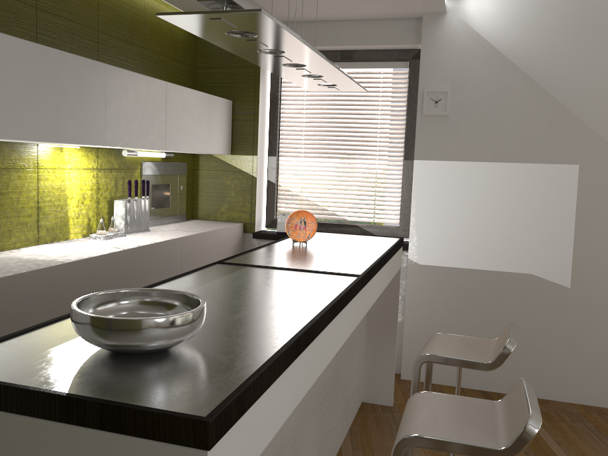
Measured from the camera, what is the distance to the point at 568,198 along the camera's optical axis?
4002 mm

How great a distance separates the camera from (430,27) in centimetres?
415

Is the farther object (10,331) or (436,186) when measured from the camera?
(436,186)

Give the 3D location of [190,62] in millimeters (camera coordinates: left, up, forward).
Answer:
(909, 1321, 4674)

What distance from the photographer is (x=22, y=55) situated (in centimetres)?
250

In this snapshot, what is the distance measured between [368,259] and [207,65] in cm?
263

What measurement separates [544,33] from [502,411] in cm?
287

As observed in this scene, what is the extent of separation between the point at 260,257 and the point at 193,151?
160 centimetres

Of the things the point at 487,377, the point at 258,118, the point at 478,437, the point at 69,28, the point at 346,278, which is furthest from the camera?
the point at 258,118

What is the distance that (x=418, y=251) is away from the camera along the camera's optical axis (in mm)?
4311

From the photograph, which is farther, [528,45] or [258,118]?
[258,118]

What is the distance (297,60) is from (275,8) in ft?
6.66

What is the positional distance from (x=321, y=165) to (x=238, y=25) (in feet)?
9.92

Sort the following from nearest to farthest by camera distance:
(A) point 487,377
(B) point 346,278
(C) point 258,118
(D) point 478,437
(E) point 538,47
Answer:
1. (D) point 478,437
2. (B) point 346,278
3. (E) point 538,47
4. (A) point 487,377
5. (C) point 258,118

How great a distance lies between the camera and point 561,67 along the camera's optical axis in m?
3.94

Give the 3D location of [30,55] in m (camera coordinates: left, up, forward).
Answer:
(1.20, 0.75, 2.55)

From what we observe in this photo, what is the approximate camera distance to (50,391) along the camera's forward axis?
110cm

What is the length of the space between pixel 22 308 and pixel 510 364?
325 centimetres

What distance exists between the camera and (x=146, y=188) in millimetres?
3892

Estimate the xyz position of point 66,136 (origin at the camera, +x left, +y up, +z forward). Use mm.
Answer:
(1144, 440, 2812)

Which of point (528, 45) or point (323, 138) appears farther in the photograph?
point (323, 138)

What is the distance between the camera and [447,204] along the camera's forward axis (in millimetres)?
4225

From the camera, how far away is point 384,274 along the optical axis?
3049mm
